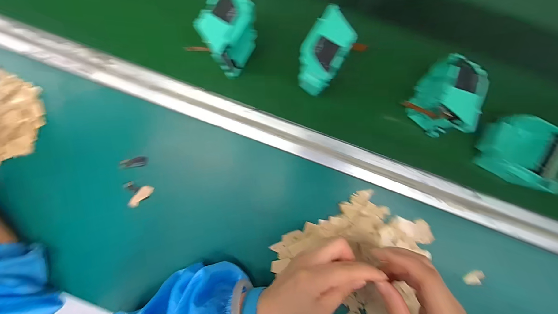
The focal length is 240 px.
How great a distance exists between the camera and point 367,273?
0.232 metres

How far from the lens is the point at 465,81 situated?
9.99 inches

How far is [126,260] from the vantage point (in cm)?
38.1

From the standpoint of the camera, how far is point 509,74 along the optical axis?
661mm

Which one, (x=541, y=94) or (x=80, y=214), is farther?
(x=541, y=94)

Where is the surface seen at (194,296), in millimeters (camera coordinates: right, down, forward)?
(-92, 152, 257)

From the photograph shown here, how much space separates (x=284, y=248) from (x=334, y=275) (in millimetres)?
111

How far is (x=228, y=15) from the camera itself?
25.9 centimetres

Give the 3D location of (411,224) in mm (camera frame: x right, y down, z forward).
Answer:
(176, 89, 313)

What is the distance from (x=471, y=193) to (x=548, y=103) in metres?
0.390

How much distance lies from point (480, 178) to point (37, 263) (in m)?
0.632

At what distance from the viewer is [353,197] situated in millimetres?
316

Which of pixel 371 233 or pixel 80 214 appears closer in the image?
pixel 371 233

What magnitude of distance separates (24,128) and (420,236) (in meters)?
0.563

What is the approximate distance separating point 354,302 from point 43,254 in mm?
435

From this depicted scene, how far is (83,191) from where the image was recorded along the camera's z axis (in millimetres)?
358

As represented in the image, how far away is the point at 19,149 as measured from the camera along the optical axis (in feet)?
1.085

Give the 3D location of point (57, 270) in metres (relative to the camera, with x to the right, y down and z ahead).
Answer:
(-0.317, 0.163, 0.338)

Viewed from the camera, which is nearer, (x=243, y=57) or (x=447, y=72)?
(x=447, y=72)

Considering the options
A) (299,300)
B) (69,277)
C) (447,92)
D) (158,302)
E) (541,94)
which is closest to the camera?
(299,300)

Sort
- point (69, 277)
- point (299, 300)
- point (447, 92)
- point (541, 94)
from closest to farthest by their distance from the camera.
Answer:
point (299, 300)
point (447, 92)
point (69, 277)
point (541, 94)

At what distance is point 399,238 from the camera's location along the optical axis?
312 millimetres
